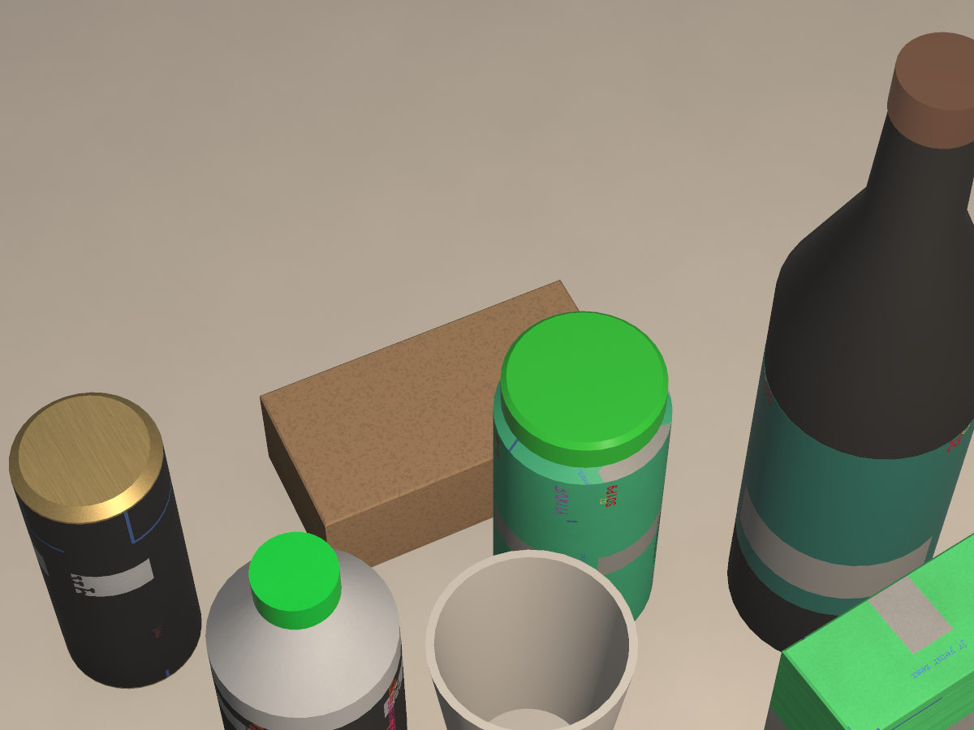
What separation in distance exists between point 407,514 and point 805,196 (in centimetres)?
25.2

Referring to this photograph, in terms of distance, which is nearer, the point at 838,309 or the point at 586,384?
the point at 838,309

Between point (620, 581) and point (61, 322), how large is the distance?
283 millimetres

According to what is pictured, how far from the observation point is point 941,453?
76.8cm

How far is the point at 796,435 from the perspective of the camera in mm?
772

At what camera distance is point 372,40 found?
106.8 cm

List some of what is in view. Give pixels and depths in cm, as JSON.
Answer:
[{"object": "box", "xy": [401, 433], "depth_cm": 89.0}]

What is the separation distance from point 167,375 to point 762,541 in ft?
0.893

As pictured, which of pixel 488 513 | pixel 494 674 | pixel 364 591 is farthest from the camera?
pixel 488 513

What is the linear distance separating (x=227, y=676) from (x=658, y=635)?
0.194m

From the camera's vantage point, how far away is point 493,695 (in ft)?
2.808

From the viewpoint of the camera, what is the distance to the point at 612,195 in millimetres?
1015

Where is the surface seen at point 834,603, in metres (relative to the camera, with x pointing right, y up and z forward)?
(0.129, -0.088, 0.844)

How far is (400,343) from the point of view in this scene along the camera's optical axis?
35.98 inches

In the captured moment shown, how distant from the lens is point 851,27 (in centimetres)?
107.1

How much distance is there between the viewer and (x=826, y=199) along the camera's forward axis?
1.014 metres

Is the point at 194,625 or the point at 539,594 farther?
the point at 194,625

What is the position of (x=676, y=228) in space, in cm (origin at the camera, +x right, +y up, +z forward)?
(8.3, 6.0, 100.5)
